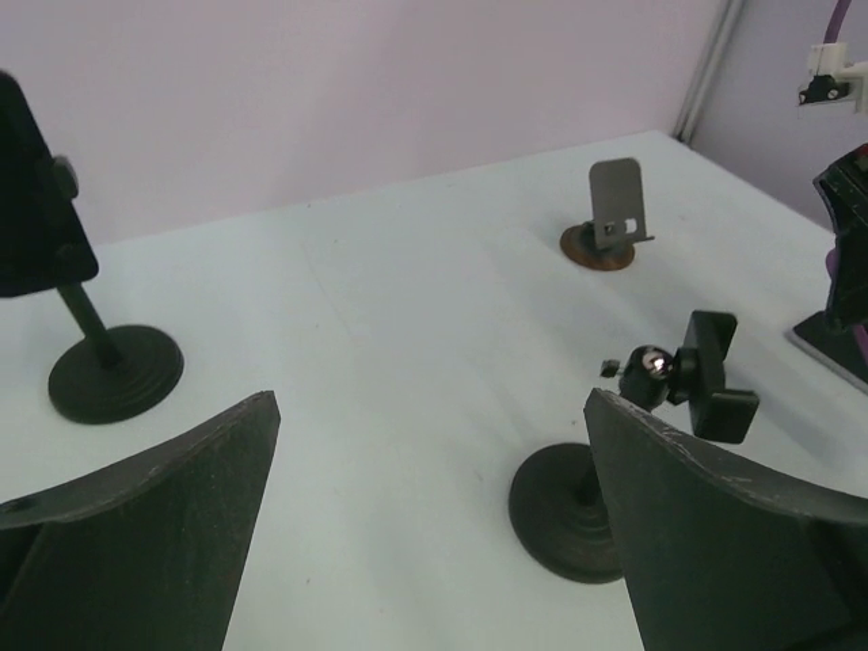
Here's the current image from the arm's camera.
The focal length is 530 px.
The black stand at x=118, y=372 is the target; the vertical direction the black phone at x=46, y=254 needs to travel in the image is down.
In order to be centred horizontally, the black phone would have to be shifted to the right.
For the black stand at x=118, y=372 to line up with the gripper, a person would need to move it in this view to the right.
